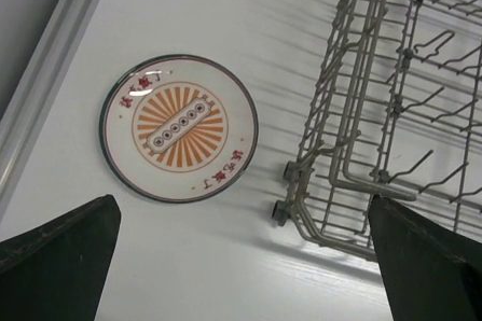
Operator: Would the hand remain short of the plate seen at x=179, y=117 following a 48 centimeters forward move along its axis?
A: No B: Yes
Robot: A
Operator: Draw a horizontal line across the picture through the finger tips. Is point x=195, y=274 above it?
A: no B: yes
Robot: A
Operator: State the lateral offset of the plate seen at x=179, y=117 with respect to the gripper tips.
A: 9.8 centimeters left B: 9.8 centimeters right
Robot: A
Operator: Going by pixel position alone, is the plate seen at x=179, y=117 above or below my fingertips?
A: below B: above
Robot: B
